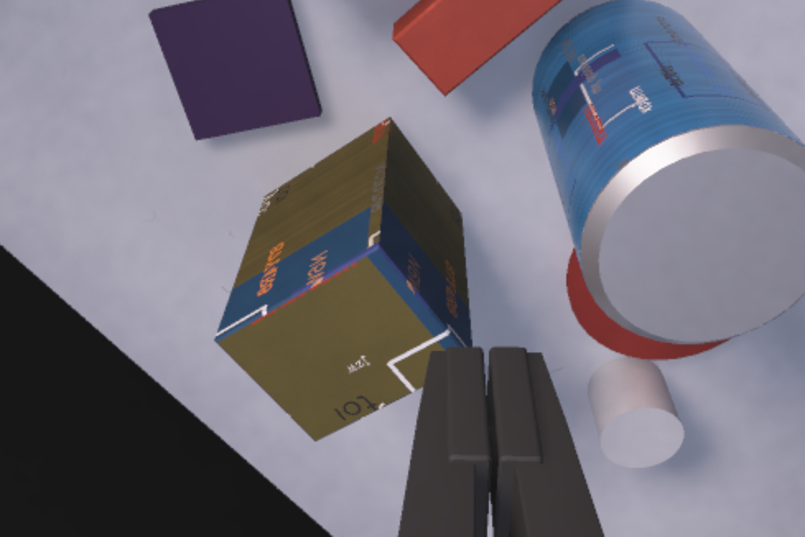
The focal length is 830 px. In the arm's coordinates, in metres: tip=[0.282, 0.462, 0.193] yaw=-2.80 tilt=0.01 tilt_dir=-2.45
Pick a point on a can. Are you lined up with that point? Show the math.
Can: at (677, 178)
Spot straight below the gripper: (455, 75)
Error right in the picture ≈ 0.051 m
Error up in the picture ≈ 0.009 m, ignoring height (the point only appears below the landing spot because of the viewpoint)
Picture right, in the arm's axes = (cos(yaw), sin(yaw)) = (cos(-2.80), sin(-2.80)) = (-0.942, -0.335)
Picture up, in the arm's axes = (-sin(yaw), cos(yaw)) = (0.335, -0.942)
Move = error right × picture right + error up × picture up = 0.051 × (-0.942, -0.335) + 0.009 × (0.335, -0.942) = (-0.045, -0.026) m
New position = tip + move = (0.282, 0.462) + (-0.045, -0.026) = (0.237, 0.436) m
Length of the move = √((-0.045)² + (-0.026)²) = 0.052 m
Lined up (within 0.02 m)? 0.052 ≥ 0.02, so no
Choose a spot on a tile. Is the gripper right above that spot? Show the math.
Tile: at (237, 61)
Spot straight below the gripper: (455, 75)
Error right in the picture ≈ -0.080 m
Error up in the picture ≈ 0.000 m
Picture right, in the arm's axes = (cos(yaw), sin(yaw)) = (cos(-2.80), sin(-2.80)) = (-0.942, -0.335)
Picture up, in the arm's axes = (-sin(yaw), cos(yaw)) = (0.335, -0.942)
Move = error right × picture right + error up × picture up = -0.080 × (-0.942, -0.335) + 0.000 × (0.335, -0.942) = (0.075, 0.027) m
New position = tip + move = (0.282, 0.462) + (0.075, 0.027) = (0.357, 0.489) m
Length of the move = √(0.075² + 0.027²) = 0.080 m
Lined up (within 0.02 m)? 0.080 ≥ 0.02, so no
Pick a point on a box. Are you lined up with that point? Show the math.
Box: at (349, 284)
Spot straight below the gripper: (455, 75)
Error right in the picture ≈ -0.033 m
Error up in the picture ≈ -0.037 m
Picture right, in the arm's axes = (cos(yaw), sin(yaw)) = (cos(-2.80), sin(-2.80)) = (-0.942, -0.335)
Picture up, in the arm's axes = (-sin(yaw), cos(yaw)) = (0.335, -0.942)
Move = error right × picture right + error up × picture up = -0.033 × (-0.942, -0.335) + (-0.037) × (0.335, -0.942) = (0.019, 0.046) m
New position = tip + move = (0.282, 0.462) + (0.019, 0.046) = (0.301, 0.508) m
Length of the move = √(0.019² + 0.046²) = 0.050 m
Lined up (within 0.02 m)? 0.050 ≥ 0.02, so no
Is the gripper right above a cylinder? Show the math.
Cylinder: at (634, 412)
Spot straight below the gripper: (455, 75)
Error right in the picture ≈ 0.079 m
Error up in the picture ≈ -0.147 m
Picture right, in the arm's axes = (cos(yaw), sin(yaw)) = (cos(-2.80), sin(-2.80)) = (-0.942, -0.335)
Picture up, in the arm's axes = (-sin(yaw), cos(yaw)) = (0.335, -0.942)
Move = error right × picture right + error up × picture up = 0.079 × (-0.942, -0.335) + (-0.147) × (0.335, -0.942) = (-0.124, 0.112) m
New position = tip + move = (0.282, 0.462) + (-0.124, 0.112) = (0.158, 0.574) m
Length of the move = √((-0.124)² + 0.112²) = 0.167 m
Lined up (within 0.02 m)? 0.167 ≥ 0.02, so no
